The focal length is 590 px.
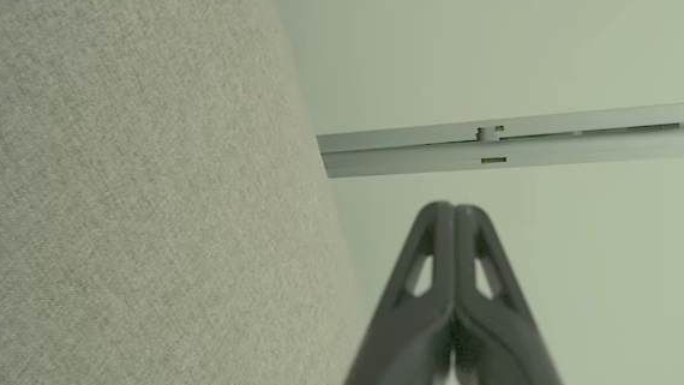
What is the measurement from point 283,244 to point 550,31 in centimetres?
47.6

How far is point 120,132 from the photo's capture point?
0.198 m

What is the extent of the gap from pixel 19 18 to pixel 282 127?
0.516ft

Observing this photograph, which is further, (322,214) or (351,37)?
(351,37)

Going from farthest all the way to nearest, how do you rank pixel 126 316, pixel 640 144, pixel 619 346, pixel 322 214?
pixel 619 346, pixel 640 144, pixel 322 214, pixel 126 316

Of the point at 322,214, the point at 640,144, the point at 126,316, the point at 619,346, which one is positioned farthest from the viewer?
the point at 619,346

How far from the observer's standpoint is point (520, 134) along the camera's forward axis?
0.727 m

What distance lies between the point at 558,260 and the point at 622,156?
187mm

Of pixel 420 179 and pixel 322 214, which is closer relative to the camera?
pixel 322 214

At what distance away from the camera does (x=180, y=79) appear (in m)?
0.227

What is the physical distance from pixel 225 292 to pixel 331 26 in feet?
1.662

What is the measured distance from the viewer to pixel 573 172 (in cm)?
73.0

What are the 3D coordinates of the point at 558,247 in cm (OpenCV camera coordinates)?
(30.6, 7.9, 79.6)

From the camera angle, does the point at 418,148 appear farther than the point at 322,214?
Yes

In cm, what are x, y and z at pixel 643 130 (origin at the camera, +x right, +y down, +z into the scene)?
(37.3, -7.8, 68.0)

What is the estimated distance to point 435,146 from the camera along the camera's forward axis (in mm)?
766

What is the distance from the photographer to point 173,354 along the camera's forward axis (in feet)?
0.710

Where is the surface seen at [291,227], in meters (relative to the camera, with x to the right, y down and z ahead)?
(-0.025, 0.018, 0.313)

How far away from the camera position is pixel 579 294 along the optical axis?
82.9 cm

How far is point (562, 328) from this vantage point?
0.868m

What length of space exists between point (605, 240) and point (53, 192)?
74.6 centimetres

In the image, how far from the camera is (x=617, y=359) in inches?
34.37

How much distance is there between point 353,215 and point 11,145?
2.305ft
